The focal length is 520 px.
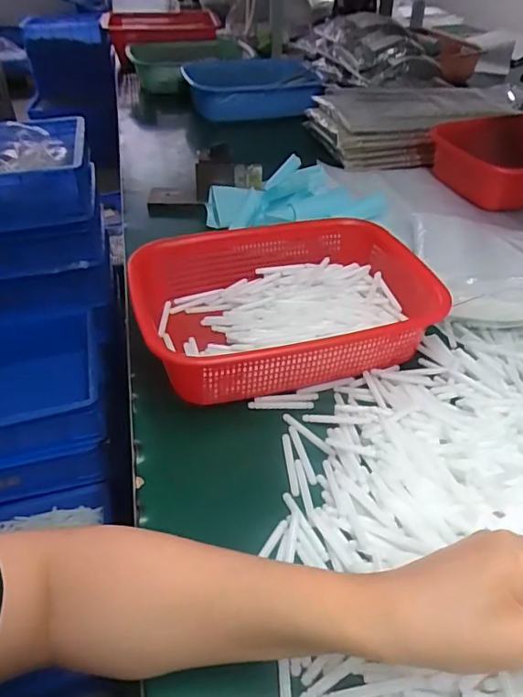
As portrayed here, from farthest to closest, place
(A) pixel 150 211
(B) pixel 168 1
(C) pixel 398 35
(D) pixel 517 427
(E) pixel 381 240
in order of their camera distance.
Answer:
(B) pixel 168 1 > (C) pixel 398 35 > (A) pixel 150 211 > (E) pixel 381 240 > (D) pixel 517 427

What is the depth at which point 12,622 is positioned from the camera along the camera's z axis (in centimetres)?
27.8

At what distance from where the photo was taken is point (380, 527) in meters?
0.362

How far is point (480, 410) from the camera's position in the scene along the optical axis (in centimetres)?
43.7

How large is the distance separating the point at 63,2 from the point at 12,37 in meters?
0.292

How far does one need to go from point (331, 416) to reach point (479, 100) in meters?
0.798

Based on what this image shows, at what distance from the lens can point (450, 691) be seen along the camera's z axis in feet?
0.948

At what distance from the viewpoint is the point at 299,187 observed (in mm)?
736

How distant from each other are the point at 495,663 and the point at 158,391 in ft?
1.080

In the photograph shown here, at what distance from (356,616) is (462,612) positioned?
0.048m

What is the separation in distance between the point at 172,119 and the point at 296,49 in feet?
1.523

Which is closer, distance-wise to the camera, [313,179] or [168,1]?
[313,179]

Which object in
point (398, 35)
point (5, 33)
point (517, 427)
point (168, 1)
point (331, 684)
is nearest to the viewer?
point (331, 684)

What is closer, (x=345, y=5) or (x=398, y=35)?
(x=398, y=35)

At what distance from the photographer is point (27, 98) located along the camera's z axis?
210.9cm

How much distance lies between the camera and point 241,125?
1005mm

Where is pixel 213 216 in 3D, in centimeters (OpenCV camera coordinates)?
(-6.8, -18.6, 73.2)

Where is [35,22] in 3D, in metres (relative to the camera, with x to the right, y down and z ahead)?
(-0.772, -1.112, 1.771)

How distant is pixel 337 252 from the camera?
59.4 centimetres

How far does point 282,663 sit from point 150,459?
18.7 cm

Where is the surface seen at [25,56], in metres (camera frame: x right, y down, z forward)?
(-0.982, -1.214, 2.158)

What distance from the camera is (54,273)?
1018 millimetres

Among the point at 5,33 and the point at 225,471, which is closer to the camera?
the point at 225,471
